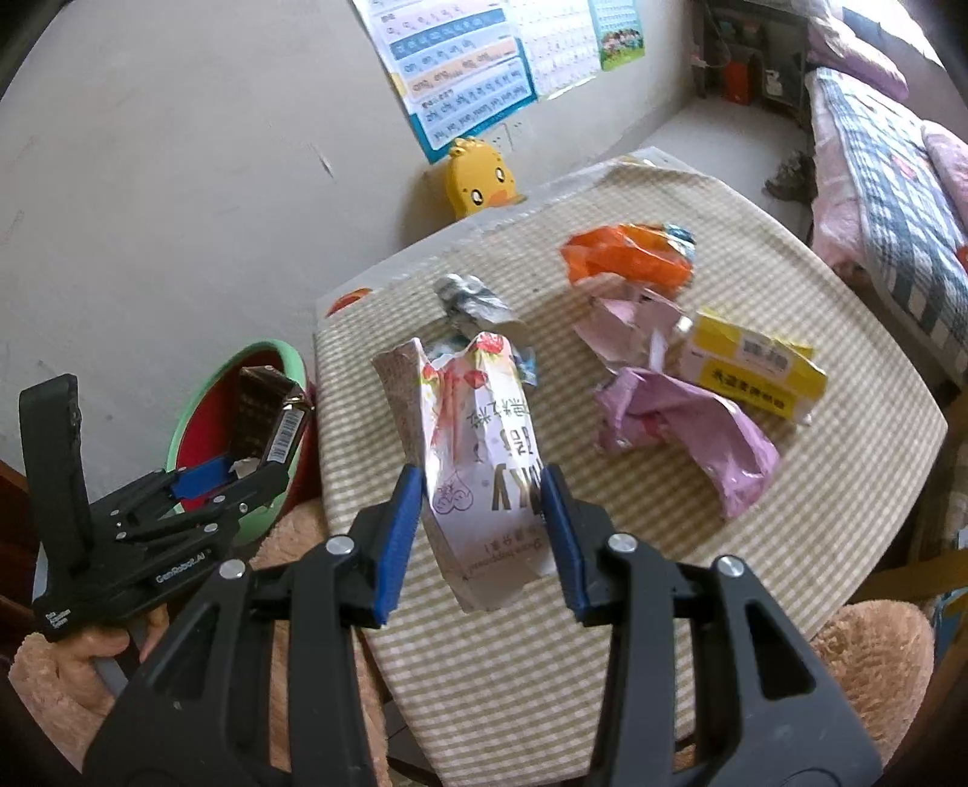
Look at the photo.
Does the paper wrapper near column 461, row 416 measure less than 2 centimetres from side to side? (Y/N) N
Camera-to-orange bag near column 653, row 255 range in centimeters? Approximately 25.4 centimetres
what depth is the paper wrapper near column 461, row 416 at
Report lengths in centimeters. Approximately 12.5 centimetres
